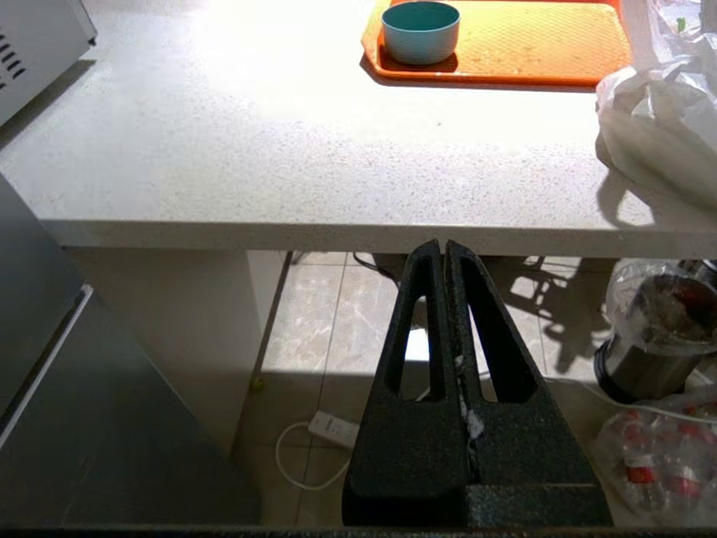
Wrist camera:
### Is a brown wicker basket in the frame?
Nope

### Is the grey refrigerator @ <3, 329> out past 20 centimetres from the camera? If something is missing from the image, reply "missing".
Yep

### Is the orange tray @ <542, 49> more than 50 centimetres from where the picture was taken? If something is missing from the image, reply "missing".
Yep

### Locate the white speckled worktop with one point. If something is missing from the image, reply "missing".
<281, 149>

